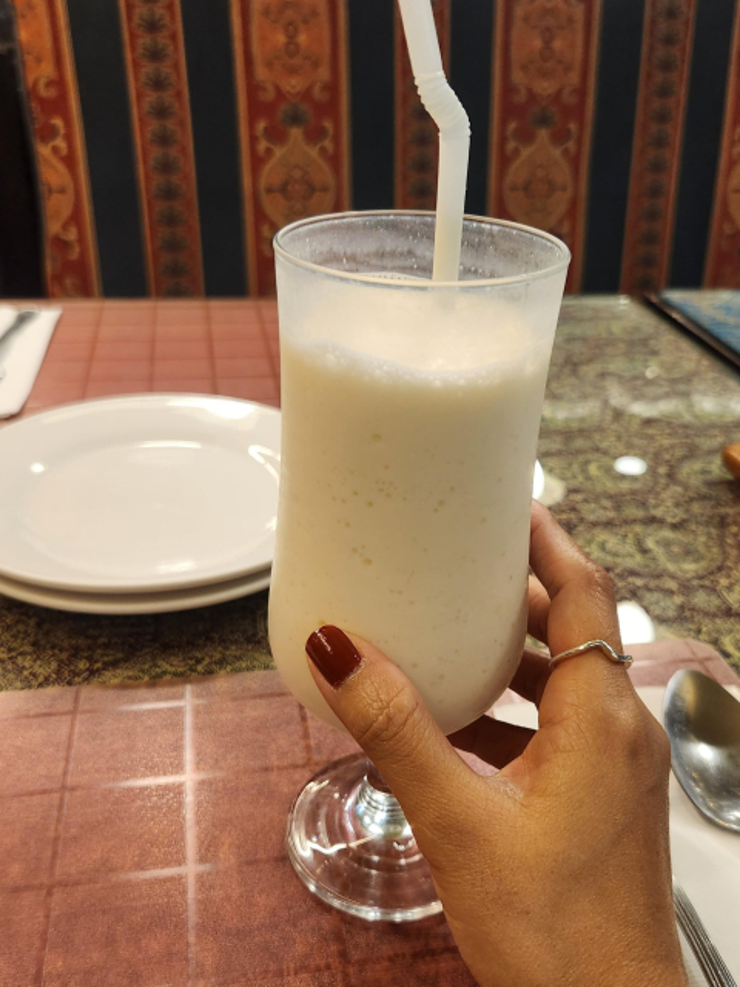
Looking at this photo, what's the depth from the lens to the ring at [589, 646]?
13.2 inches
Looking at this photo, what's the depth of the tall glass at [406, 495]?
12.6 inches
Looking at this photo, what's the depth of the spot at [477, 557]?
13.2 inches
